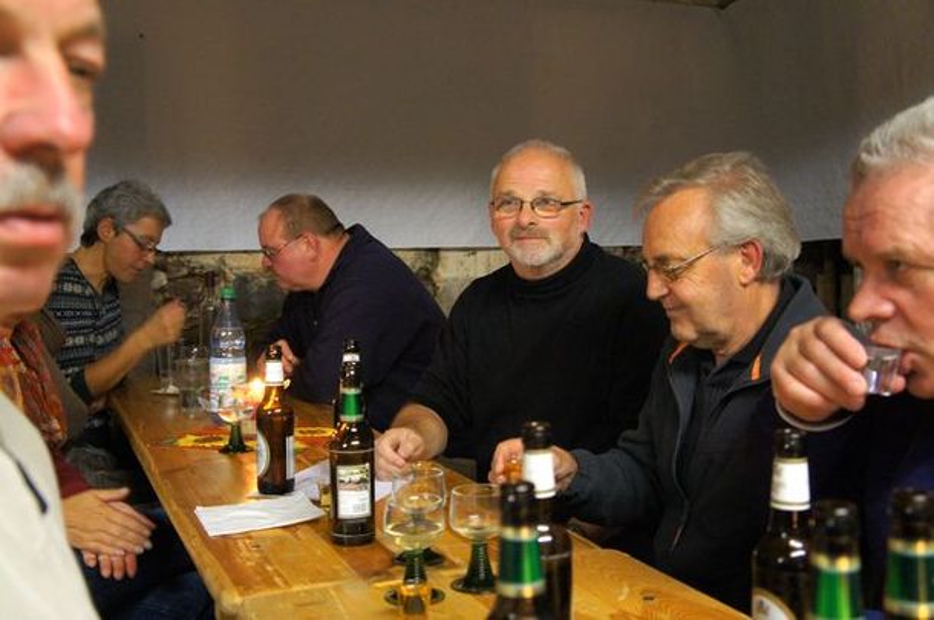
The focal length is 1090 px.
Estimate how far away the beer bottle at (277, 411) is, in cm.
193.9
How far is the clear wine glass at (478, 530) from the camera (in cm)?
137.3
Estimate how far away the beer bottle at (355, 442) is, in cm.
161.0
